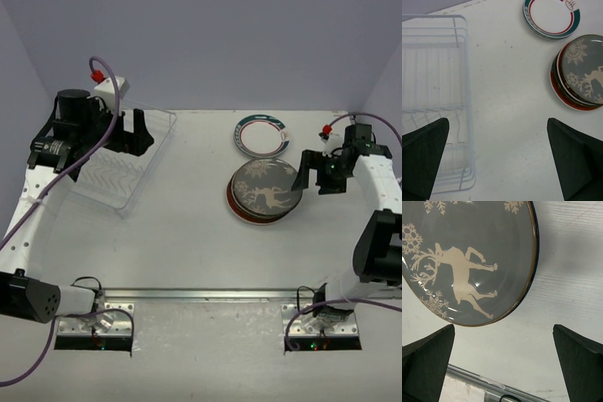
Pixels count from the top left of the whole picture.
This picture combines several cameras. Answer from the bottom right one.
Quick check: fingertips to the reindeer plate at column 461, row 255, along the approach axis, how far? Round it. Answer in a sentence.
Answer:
The along-axis distance from the fingertips to the reindeer plate at column 461, row 255 works out to 11 centimeters.
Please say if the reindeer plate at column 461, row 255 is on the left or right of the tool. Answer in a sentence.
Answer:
Relative to the gripper, the reindeer plate at column 461, row 255 is on the left.
